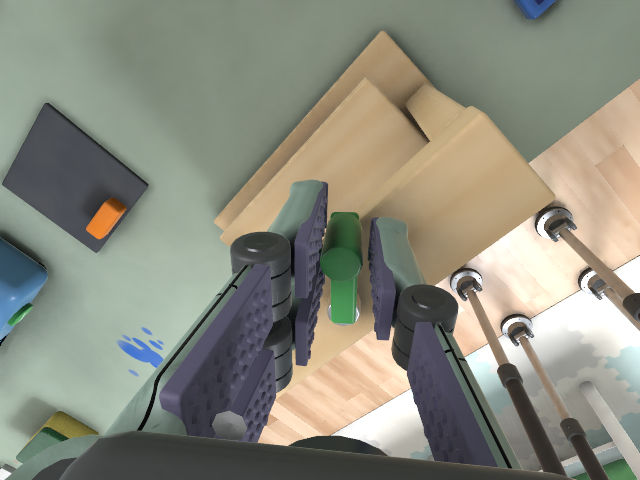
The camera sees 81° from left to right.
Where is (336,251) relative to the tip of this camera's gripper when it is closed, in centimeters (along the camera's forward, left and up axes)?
(-0.5, 0.4, 0.3)

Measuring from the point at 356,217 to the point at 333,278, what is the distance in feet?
0.11

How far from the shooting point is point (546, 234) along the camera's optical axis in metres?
1.08

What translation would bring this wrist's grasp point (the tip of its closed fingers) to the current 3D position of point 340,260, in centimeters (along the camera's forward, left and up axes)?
(-0.3, 0.2, 0.0)

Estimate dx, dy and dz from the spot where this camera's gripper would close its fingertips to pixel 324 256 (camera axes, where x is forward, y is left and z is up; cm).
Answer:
(-0.3, 0.8, 0.1)

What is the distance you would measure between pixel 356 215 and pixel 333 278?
0.03 metres

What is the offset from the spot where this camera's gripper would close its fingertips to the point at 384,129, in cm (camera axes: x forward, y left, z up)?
(9.6, -3.0, 7.4)

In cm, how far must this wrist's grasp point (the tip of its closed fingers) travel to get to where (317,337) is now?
8.3

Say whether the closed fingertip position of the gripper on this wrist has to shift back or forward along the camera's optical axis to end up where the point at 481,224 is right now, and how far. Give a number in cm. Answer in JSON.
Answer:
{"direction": "forward", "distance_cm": 3.1}

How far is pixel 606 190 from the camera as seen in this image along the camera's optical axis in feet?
3.37

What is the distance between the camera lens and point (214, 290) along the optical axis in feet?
1.25

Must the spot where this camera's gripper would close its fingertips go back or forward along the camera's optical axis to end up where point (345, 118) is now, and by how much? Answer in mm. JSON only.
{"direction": "forward", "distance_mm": 95}

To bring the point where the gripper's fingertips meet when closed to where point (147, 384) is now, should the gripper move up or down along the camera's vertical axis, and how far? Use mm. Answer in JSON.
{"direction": "down", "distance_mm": 17}

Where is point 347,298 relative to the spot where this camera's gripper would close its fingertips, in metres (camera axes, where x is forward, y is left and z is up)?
(0.039, -0.003, -0.020)

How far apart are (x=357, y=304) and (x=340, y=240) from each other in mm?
56

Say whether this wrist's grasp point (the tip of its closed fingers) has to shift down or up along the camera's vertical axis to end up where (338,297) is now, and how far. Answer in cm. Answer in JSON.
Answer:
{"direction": "down", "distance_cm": 2.0}

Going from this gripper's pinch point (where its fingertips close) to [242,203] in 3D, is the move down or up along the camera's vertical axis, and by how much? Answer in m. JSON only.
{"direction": "up", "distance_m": 0.037}

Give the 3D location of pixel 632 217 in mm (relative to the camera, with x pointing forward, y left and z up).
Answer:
(1055, -874, 63)

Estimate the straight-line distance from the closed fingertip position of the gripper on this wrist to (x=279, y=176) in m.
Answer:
0.13

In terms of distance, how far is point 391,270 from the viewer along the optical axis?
110 mm
